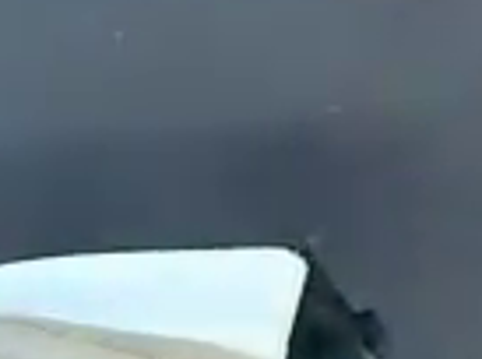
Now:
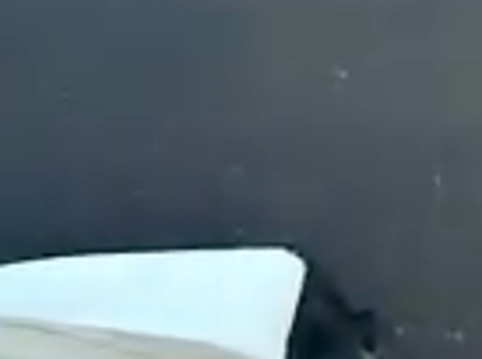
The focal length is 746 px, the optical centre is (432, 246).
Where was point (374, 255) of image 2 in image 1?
[365, 211]
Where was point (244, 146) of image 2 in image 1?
[284, 157]
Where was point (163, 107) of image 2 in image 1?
[236, 140]
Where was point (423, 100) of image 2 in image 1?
[385, 119]
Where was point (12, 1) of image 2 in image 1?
[140, 88]
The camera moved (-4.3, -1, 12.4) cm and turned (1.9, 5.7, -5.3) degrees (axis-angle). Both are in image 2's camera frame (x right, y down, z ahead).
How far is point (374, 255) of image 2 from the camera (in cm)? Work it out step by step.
Same point in image 1: (365, 211)
Lens distortion: small
Corrected for the turn = (365, 211) rotated by (-1.9, -5.7, 5.3) degrees = (292, 226)
Parallax in x = 292 - 374 = -82 px
Pixels from centre = 292 - 432 = -140 px
Depth = (focal length · move right - pixels from centre · move ahead) / parallax = (746 · (-4.3) - (-140) · 12.4) / (-82) = (-3207.8 - (-1736)) / (-82) = -1471.8 / (-82) = 17.9 cm
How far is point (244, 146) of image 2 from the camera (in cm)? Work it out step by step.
Same point in image 1: (284, 157)
Lens distortion: too large to triangulate
Estimated depth ≈ 16.5 cm
